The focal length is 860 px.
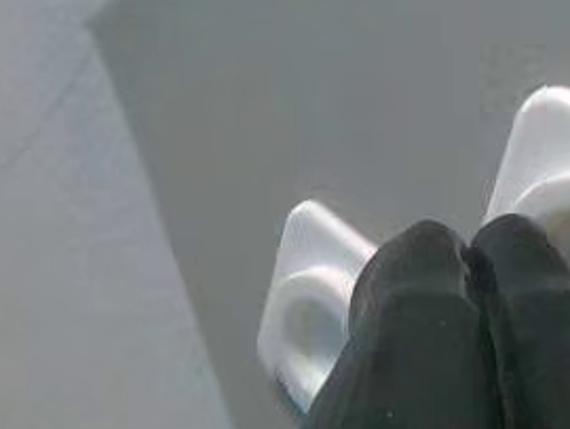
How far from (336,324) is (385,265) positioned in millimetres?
65

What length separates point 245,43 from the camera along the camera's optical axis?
0.17 m

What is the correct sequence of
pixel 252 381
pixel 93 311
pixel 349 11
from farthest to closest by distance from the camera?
1. pixel 93 311
2. pixel 252 381
3. pixel 349 11

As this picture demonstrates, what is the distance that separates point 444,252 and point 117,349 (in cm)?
16.6

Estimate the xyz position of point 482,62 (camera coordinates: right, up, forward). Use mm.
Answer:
(29, 23, 125)

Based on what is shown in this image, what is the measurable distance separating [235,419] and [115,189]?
0.222ft

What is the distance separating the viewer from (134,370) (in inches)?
9.43

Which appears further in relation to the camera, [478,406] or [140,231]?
[140,231]

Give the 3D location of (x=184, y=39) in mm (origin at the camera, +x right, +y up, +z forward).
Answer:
(-21, 38, 189)

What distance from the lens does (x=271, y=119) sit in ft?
0.55

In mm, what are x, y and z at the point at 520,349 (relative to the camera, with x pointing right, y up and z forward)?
(20, -12, 72)

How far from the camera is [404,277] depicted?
0.09 metres

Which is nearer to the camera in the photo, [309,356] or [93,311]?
[309,356]

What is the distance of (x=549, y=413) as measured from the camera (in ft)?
0.21

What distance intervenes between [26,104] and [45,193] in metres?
0.03

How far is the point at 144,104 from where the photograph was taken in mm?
208

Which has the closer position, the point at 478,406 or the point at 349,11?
the point at 478,406

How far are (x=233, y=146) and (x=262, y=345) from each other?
1.62 inches

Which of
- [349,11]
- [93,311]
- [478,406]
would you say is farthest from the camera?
[93,311]

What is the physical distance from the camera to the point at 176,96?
19.6cm

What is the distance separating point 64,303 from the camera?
266 mm

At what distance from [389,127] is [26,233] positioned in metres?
0.17

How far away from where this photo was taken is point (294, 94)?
6.38 inches
